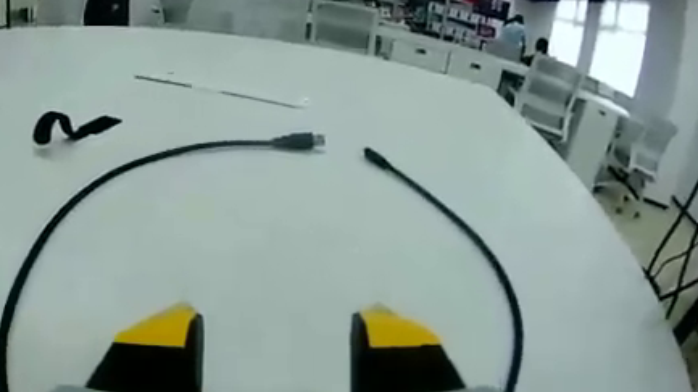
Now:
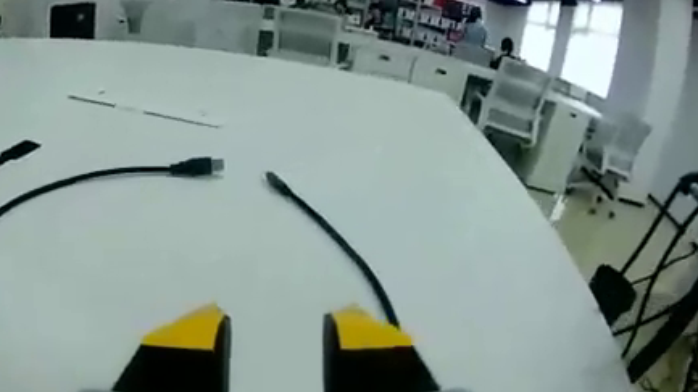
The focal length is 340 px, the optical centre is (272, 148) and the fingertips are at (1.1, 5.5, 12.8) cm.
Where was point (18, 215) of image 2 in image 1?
[117, 187]
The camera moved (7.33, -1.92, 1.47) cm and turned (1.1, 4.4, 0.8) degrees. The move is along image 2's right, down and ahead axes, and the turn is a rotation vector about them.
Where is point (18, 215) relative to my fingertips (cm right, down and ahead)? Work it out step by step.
Match in image 1: (117, 187)
Lens distortion: too large to triangulate
Depth: about 22.8 cm
Right of the camera: about -21.8 cm
Down from the camera: about 5.7 cm
Offset = (right, down, depth) - fingertips = (-21.8, 5.7, 22.8) - (1.1, 5.5, 12.8) = (-22.9, 0.2, 10.0) cm
Between the fingers? no
